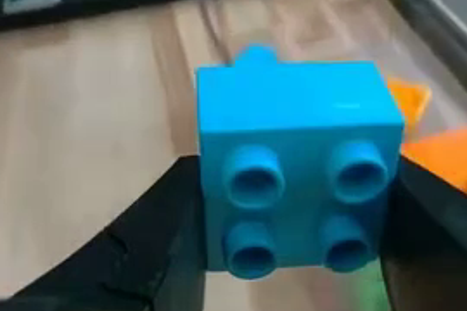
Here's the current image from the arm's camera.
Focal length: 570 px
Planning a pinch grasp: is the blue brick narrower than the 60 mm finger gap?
Yes.
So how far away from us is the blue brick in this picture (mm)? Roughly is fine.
90
